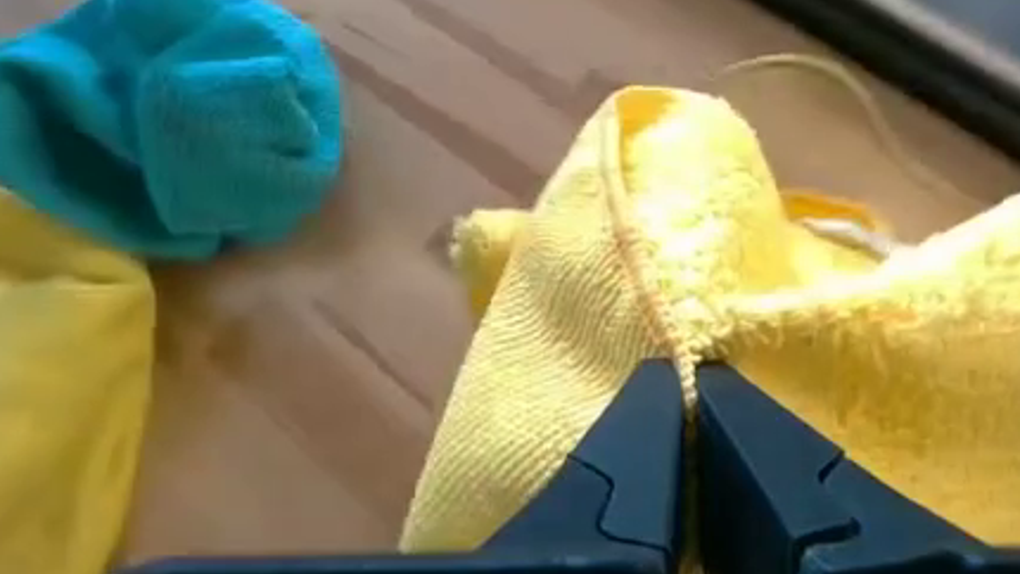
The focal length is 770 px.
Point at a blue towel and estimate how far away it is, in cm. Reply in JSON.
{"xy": [148, 115], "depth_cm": 28.4}
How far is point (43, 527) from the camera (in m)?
0.29
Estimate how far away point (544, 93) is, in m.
0.35
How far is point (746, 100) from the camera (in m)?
0.34
